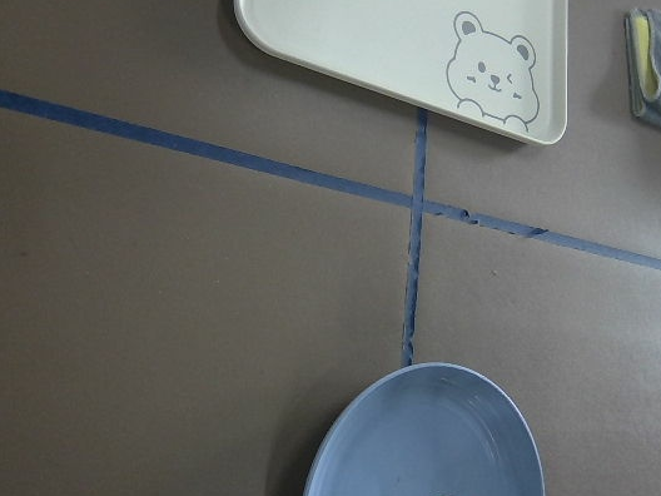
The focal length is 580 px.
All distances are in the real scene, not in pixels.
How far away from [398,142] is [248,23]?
0.459 feet

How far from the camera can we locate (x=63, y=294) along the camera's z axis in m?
0.327

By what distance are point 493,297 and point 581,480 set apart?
0.176m

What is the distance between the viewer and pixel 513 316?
0.480m

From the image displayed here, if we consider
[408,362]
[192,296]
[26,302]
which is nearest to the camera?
[26,302]

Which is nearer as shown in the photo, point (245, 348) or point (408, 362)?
point (245, 348)

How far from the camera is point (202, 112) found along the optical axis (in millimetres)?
379

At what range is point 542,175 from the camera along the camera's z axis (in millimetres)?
518

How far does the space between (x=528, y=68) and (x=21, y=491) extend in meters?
0.499

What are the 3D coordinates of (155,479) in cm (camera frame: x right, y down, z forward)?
(-10.0, 13.3, 33.5)

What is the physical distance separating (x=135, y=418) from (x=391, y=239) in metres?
0.212

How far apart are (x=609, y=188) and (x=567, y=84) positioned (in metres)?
0.107

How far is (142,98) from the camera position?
1.188 feet

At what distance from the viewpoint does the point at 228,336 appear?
367 millimetres

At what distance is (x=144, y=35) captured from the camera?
36.8cm

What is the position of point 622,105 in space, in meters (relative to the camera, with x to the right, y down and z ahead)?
(0.297, -0.144, 0.587)

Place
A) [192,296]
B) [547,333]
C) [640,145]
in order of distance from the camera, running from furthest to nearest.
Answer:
[640,145] > [547,333] > [192,296]

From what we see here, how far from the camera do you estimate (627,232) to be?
562mm

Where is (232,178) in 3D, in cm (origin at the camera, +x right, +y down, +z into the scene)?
(-6.4, -4.5, 38.2)

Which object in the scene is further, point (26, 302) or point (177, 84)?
point (177, 84)

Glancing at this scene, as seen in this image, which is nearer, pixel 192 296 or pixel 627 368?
pixel 192 296

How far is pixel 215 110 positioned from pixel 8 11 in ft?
0.417

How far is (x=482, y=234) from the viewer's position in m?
0.476
